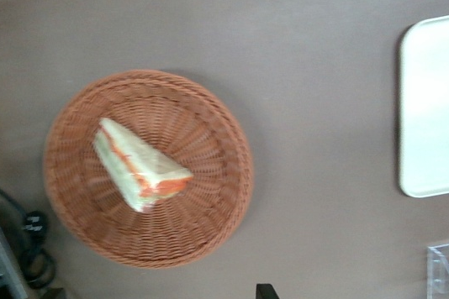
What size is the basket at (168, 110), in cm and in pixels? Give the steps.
Actual size ≈ 28.7 cm
Opposite edges: (75, 96), (221, 242)
Size in pixels = √((221 − 75)² + (242 − 96)²) = 206 px
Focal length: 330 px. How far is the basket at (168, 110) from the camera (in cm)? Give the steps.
Depth = focal length × actual size / size in pixels = 330 × 28.7 / 206 = 46.0 cm
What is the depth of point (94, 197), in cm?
49.8
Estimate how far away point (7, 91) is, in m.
0.473
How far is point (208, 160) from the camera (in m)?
0.492
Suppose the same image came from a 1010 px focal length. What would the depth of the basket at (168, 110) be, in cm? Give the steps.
Depth = focal length × actual size / size in pixels = 1010 × 28.7 / 206 = 140.7 cm
